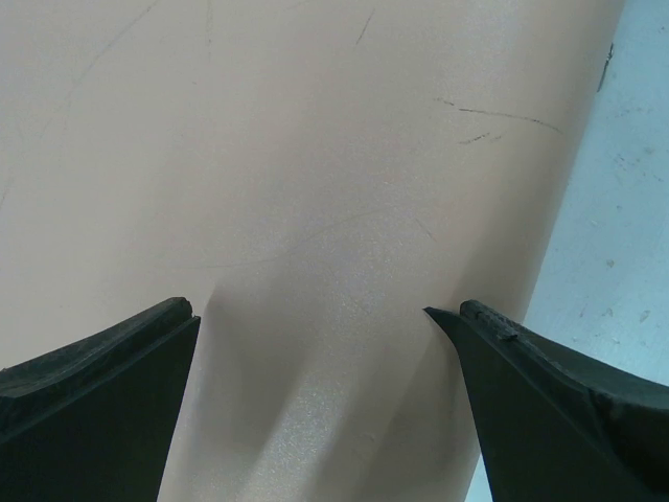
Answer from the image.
Prompt: Which of pixel (24, 426) and pixel (513, 351) is at the greater distance from the camera?
Response: Pixel (513, 351).

Prompt: Pixel (513, 351) and pixel (158, 322): distance? A rough figure will do.
Response: It comes to 4 in.

Prompt: Please report the distance between the lens and pixel (447, 445). A rough figure will do.
Response: Estimated at 5 in.

Prompt: distance from camera to pixel (128, 374)? A rough figure will do.
Response: About 4 in.

Prompt: How far is pixel (158, 322) from where the picture was taken? A rough figure will do.
Response: The depth is 5 in.

Prompt: Measure the straight-line distance from pixel (24, 426) to pixel (477, 264). A rough figure will do.
Response: That's roughly 5 in.

Prompt: Give me the depth of pixel (528, 368). A rough figure will do.
Response: Estimated at 4 in.

